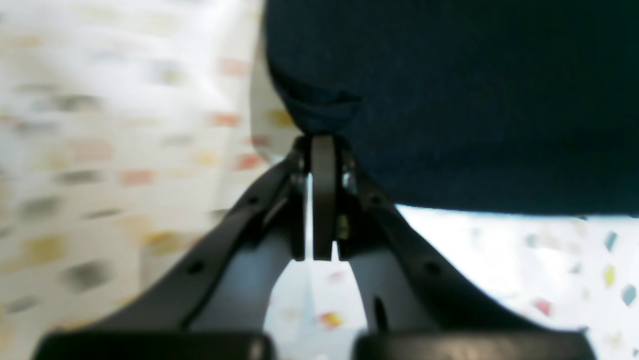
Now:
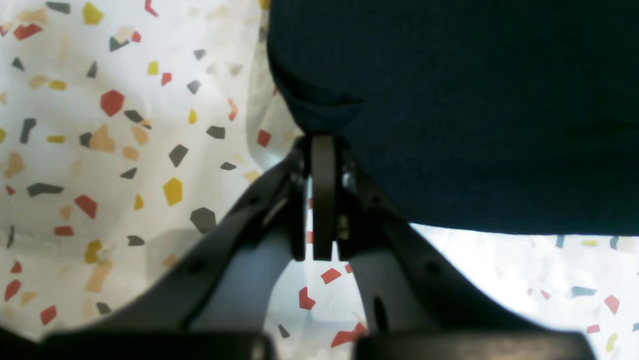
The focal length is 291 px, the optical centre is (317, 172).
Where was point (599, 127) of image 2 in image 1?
[510, 131]
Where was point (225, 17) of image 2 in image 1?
[107, 48]
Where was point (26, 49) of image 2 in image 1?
out of view
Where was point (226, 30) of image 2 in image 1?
[110, 63]
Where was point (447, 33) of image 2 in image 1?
[346, 48]
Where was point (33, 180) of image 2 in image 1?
out of view
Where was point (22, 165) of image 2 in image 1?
out of view
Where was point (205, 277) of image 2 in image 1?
on the gripper
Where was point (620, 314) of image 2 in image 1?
[550, 315]
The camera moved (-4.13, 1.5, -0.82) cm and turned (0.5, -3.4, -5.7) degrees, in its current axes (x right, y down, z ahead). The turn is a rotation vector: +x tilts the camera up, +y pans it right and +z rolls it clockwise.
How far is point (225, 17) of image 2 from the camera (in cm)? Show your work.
In image 1: (107, 48)
Lens distortion: small
With the camera's turn undone = (107, 48) rotated by (-0.5, 3.4, 5.7) degrees = (145, 37)
Parallax in x = 145 − 225 = -80 px
Pixels from centre = 145 − 317 = -172 px
Depth = (focal length × move right − pixels from centre × move ahead) ÷ parallax = (291 × (-4.13) − (-172) × (-0.82)) ÷ (-80) = (-1201.83 − 141.04) ÷ (-80) = -1342.87 ÷ (-80) = 16.8 cm
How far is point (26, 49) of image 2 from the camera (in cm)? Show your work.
In image 1: out of view, so can't triangulate
Depth by eye ≈ 16.2 cm
